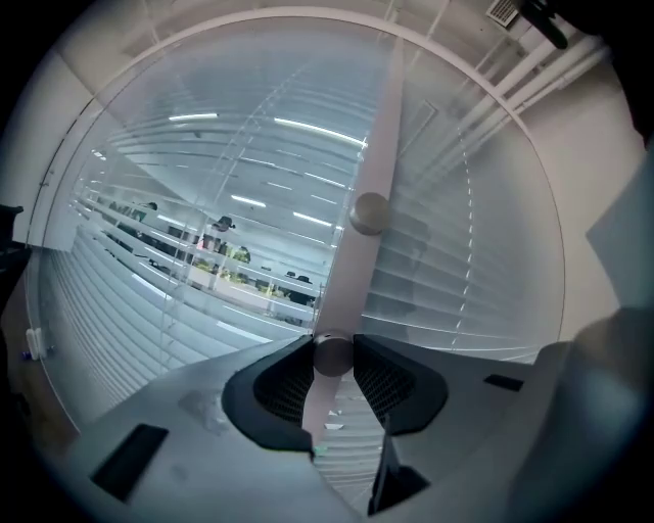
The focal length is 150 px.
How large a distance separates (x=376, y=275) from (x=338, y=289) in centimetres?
4.4

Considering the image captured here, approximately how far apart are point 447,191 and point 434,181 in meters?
0.024

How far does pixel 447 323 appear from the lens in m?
0.150

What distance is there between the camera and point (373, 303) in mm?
135

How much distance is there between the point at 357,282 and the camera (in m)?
0.113

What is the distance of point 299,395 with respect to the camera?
0.247ft

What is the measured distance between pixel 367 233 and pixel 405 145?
0.520ft

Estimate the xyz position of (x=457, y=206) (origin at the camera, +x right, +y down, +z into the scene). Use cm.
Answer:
(17.6, -7.4, 17.0)

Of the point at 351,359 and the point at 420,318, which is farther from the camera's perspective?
the point at 420,318

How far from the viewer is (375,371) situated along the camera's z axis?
0.228 ft

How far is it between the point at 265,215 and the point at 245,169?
5.9cm

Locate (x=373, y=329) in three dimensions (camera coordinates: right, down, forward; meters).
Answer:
(0.041, 0.064, 0.133)

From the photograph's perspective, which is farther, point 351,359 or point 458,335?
point 458,335

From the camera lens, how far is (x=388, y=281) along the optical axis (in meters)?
0.140

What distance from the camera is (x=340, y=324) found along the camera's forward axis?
4.31 inches

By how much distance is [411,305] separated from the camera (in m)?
0.143
